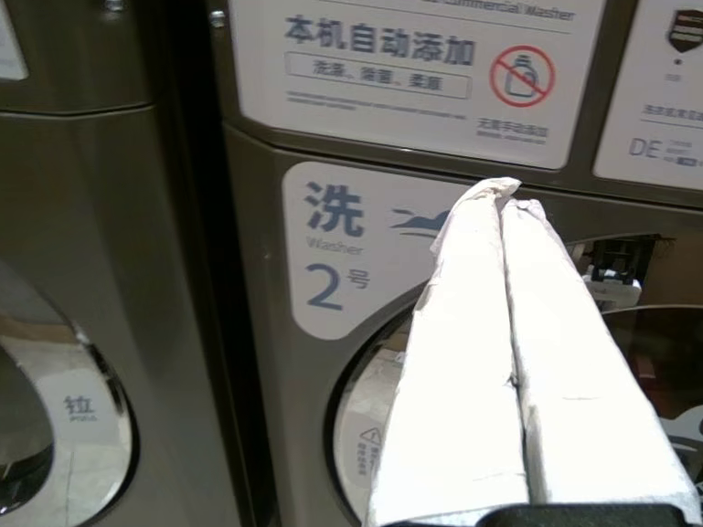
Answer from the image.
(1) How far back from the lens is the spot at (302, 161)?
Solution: Around 384 millimetres.
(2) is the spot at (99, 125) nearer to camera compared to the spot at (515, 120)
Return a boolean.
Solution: False
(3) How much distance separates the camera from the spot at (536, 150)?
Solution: Around 337 millimetres.
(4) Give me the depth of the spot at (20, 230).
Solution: Around 474 millimetres.
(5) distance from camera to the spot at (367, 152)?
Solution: Around 367 millimetres.
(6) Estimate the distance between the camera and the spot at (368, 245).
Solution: Around 412 millimetres.
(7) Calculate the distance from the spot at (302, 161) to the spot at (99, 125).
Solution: Around 139 millimetres.
